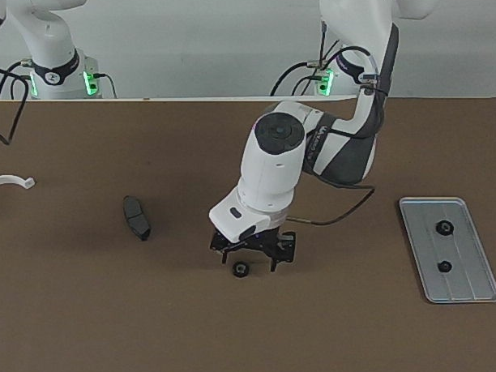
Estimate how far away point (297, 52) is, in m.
1.932
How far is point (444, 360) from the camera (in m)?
0.873
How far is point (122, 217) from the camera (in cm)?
103.3
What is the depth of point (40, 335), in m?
0.883
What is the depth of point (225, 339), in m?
0.884
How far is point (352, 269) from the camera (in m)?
0.975
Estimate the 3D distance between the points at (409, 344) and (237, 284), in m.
0.325
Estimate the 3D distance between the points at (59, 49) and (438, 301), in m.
1.026
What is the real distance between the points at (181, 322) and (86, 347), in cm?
17.1
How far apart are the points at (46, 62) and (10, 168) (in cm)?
31.2
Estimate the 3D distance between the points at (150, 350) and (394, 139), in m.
0.733
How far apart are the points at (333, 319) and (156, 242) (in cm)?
37.2
